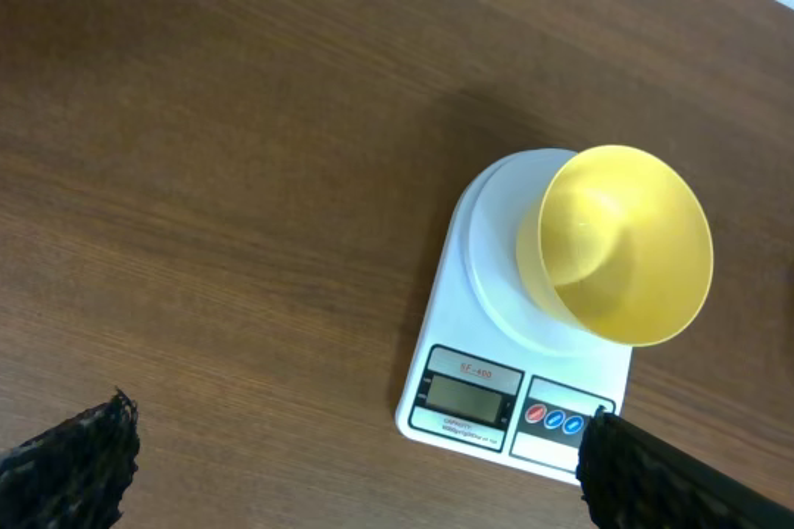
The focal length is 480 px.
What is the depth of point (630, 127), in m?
0.40
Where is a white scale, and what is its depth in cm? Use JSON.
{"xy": [515, 375], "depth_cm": 31.7}
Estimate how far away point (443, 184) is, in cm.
35.1
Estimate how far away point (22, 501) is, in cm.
6.4
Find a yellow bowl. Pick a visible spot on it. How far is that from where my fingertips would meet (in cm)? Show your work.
Where the fingertips would meet: at (361, 434), depth ≈ 9.5 cm
Yellow bowl: at (612, 235), depth ≈ 32.5 cm
Forward = object depth − fingertip depth = 32.5 − 9.5 = 23.0 cm
Right of the fingertips ≈ 16.9 cm
Down from the fingertips ≈ -5.4 cm
Total distance = √(forward² + right² + down²) = √(23.0² + 16.9² + (-5.4)²) = 29.0 cm
